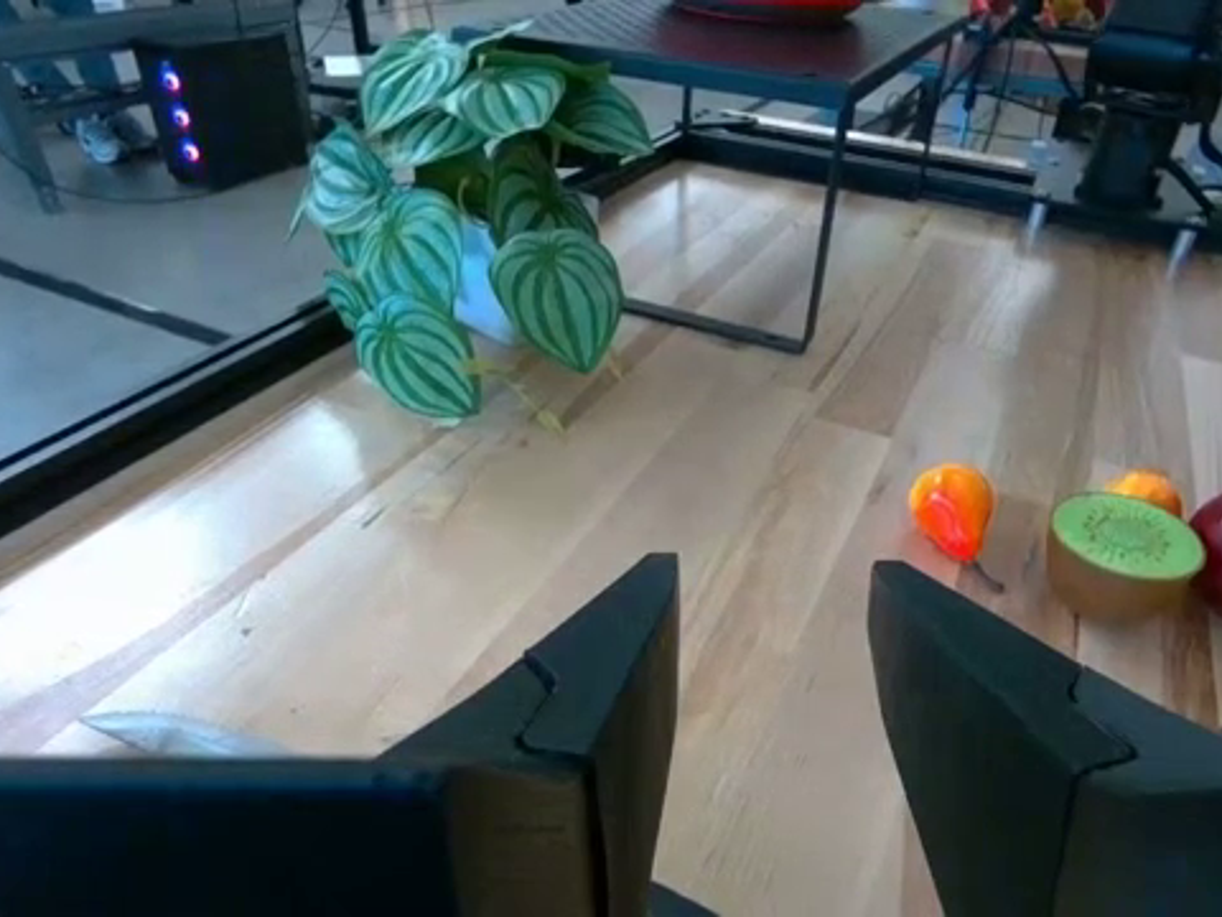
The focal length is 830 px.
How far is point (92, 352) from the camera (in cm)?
208.3
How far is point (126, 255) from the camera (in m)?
2.579
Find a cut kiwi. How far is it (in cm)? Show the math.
Location: (1123, 548)
Edge pixels: (1050, 557), (1202, 557)
Size in pixels = 1202 - 1050 = 152 px
Physical size ≈ 4.9 cm
Depth = focal length · physical size / size in pixels = 830 · 4.9 / 152 = 26.8 cm
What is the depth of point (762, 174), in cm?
72.9
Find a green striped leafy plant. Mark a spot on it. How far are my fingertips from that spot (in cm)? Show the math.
Where the fingertips would meet: at (780, 610), depth ≈ 11.0 cm
Green striped leafy plant: at (479, 105), depth ≈ 36.0 cm
Ahead = object depth - fingertip depth = 36.0 - 11.0 = 25.0 cm
Right of the fingertips ≈ -10.8 cm
Down from the fingertips ≈ -17.7 cm
Total distance = √(ahead² + right² + down²) = √(25.0² + (-10.8)² + (-17.7)²) = 32.5 cm
